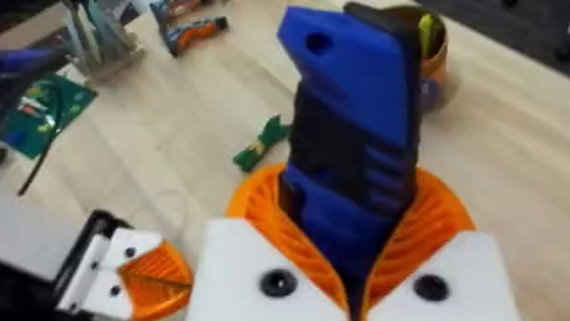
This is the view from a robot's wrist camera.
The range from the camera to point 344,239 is 171 millimeters.
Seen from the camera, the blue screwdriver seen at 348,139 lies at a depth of 162 millimeters.
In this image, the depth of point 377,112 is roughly 156 millimeters.
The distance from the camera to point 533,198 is 592 millimeters.
